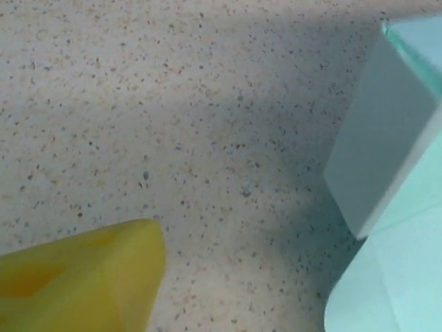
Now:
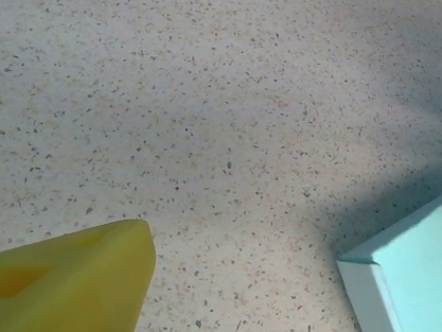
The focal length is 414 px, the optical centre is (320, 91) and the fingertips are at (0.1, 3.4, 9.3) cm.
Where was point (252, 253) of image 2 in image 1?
[179, 276]
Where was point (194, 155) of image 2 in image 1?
[101, 171]
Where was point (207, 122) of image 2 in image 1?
[116, 130]
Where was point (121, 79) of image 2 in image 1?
[7, 99]
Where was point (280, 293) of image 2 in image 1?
[216, 319]
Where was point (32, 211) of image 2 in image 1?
out of view
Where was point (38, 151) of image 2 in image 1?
out of view
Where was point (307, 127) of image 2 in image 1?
[244, 114]
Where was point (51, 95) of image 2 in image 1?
out of view
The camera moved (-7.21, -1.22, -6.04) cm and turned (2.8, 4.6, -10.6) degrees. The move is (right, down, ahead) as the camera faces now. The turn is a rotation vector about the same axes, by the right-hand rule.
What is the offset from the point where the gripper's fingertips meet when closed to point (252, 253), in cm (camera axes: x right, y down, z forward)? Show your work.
In image 1: (179, 276)
Lens distortion: small
Corrected for the turn = (179, 276) rotated by (-2.8, -4.6, 10.6) degrees = (101, 274)
Parallax in x = 101 − 252 = -151 px
Pixels from centre = 101 − 320 = -219 px
Depth = (focal length × move right − pixels from centre × move ahead) ÷ parallax = (414 × (-7.21) − (-219) × (-6.04)) ÷ (-151) = (-2984.94 − 1322.76) ÷ (-151) = -4307.7 ÷ (-151) = 28.5 cm
Right of the camera = (x − centre x) × depth ÷ focal length = (252 − 320) × 28.5 ÷ 414 = -4.7 cm
Down from the camera = (y − centre y) × depth ÷ focal length = (253 − 91) × 28.5 ÷ 414 = 11.2 cm
Offset = (right, down, depth) − fingertips = (-4.7, 11.2, 28.5) − (0.1, 3.4, 9.3) = (-4.8, 7.8, 19.2) cm
Between the fingers? no
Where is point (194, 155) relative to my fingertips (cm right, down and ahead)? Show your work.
In image 1: (101, 171)
Lens distortion: small
Corrected for the turn = (101, 171) rotated by (-2.8, -4.6, 10.6) degrees = (41, 149)
Parallax in x = 41 − 194 = -153 px
Pixels from centre = 41 − 320 = -279 px
Depth = (focal length × move right − pixels from centre × move ahead) ÷ parallax = (414 × (-7.21) − (-279) × (-6.04)) ÷ (-153) = (-2984.94 − 1685.16) ÷ (-153) = -4670.1 ÷ (-153) = 30.5 cm
Right of the camera = (x − centre x) × depth ÷ focal length = (194 − 320) × 30.5 ÷ 414 = -9.3 cm
Down from the camera = (y − centre y) × depth ÷ focal length = (155 − 91) × 30.5 ÷ 414 = 4.7 cm
Offset = (right, down, depth) − fingertips = (-9.3, 4.7, 30.5) − (0.1, 3.4, 9.3) = (-9.4, 1.3, 21.2) cm
Between the fingers? no
